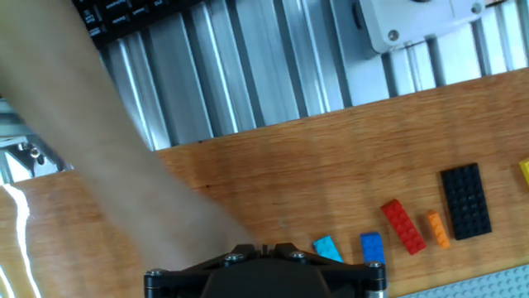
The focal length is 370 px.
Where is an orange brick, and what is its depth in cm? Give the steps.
Position in the image: (435, 229)
Endpoints: (430, 210), (445, 247)
Size in pixels = √((445 - 430)² + (247 - 210)²) = 40 px
Real size ≈ 3.4 cm
Distance = focal length × real size / size in pixels = 370 × 3.4 / 40 = 31.4 cm
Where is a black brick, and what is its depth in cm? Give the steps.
Position in the image: (465, 201)
Endpoints: (458, 166), (473, 235)
Size in pixels = √((473 - 458)² + (235 - 166)²) = 71 px
Real size ≈ 6.3 cm
Distance = focal length × real size / size in pixels = 370 × 6.3 / 71 = 32.8 cm
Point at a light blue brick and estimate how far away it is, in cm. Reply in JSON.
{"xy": [329, 247], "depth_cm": 33.6}
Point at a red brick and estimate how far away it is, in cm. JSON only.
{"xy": [403, 225], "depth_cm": 32.7}
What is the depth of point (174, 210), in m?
0.256
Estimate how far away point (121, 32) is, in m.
0.313
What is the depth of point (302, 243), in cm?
34.3
